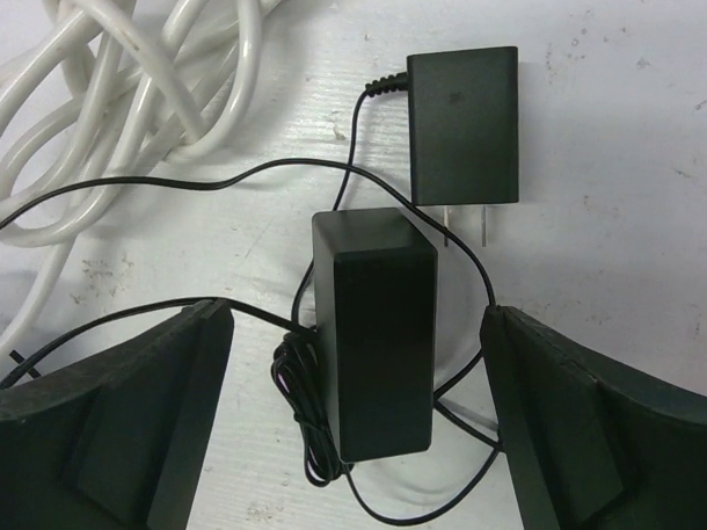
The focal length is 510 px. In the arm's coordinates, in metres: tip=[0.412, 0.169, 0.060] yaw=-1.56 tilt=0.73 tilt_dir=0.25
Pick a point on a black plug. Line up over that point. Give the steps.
Black plug: pixel (376, 356)
Spot straight below the gripper: (354, 312)
Offset right in the image ~ 0.007 m
Offset up in the image ~ -0.013 m
Image right, in the arm's axes = (cos(yaw), sin(yaw)) = (cos(-1.56), sin(-1.56)) = (0.011, -1.000)
Image up, in the arm's axes = (-sin(yaw), cos(yaw)) = (1.000, 0.011)
Move = offset right * image right + offset up * image up = 0.007 * (0.011, -1.000) + (-0.013) * (1.000, 0.011) = (-0.013, -0.007) m
Target = tip + move = (0.412, 0.169) + (-0.013, -0.007) = (0.399, 0.162) m
Distance to move = sqrt((-0.013)**2 + (-0.007)**2) = 0.015 m
Lined up before moving (within 0.02 m)? 0.015 < 0.02, so yes
